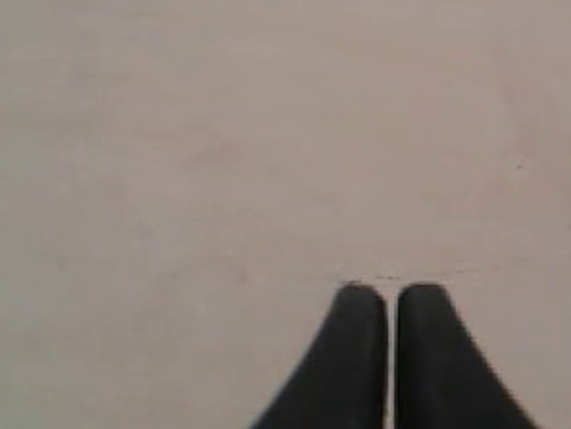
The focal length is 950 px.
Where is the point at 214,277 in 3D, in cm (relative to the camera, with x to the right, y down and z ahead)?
(-2.4, 2.1, 33.8)

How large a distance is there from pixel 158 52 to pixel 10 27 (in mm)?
63

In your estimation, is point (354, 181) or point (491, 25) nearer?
point (354, 181)

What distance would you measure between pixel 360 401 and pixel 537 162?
1.106 ft

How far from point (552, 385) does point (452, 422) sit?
0.826 feet

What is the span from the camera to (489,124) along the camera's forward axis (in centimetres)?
42.4

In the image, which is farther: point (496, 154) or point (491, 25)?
point (491, 25)

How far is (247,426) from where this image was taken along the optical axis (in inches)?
11.77

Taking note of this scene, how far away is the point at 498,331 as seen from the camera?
33.7 cm

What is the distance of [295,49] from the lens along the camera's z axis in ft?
1.463

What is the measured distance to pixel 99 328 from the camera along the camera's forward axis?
319 millimetres

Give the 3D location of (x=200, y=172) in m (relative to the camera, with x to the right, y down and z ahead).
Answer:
(-0.033, -0.017, 0.376)

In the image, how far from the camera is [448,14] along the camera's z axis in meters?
0.490

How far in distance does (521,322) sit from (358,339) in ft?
0.830

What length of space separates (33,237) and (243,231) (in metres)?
0.071

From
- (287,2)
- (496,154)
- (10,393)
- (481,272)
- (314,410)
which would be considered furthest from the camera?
(287,2)

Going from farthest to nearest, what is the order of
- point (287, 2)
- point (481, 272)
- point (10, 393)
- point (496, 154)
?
1. point (287, 2)
2. point (496, 154)
3. point (481, 272)
4. point (10, 393)

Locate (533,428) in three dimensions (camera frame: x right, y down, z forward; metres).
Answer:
(0.022, 0.019, 0.085)

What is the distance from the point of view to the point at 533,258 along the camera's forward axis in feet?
1.198

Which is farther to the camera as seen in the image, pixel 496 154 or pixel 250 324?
pixel 496 154

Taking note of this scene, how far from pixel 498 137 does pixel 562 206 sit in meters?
0.046

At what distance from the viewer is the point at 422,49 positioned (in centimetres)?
46.1

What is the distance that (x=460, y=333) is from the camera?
0.101m
